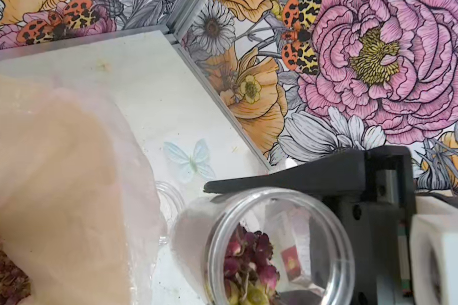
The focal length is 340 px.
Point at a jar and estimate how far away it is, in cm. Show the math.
Position in the image: (312, 259)
Edge pixels: (205, 300), (338, 220)
Size in pixels = √((338 − 205)² + (300 − 220)²) = 155 px
Real size ≈ 6.2 cm
Depth = focal length × real size ÷ size in pixels = 340 × 6.2 ÷ 155 = 13.6 cm
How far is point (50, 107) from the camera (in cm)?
23.3
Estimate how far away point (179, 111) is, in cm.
69.7
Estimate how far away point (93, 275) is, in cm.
21.5
